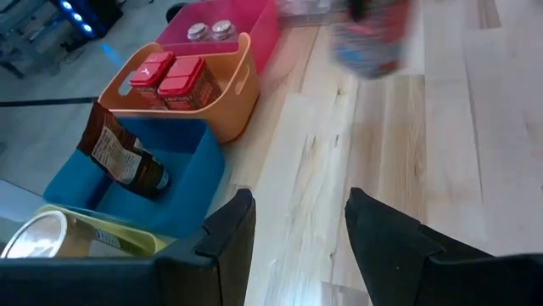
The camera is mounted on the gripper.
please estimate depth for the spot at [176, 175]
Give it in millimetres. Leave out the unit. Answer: 364
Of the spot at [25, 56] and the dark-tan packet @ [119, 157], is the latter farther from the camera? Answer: no
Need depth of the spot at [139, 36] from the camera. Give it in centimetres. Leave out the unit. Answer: 284.3
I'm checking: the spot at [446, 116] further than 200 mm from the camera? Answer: yes
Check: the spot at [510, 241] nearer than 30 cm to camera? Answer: yes
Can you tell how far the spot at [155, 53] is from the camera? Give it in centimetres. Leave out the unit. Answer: 39.3
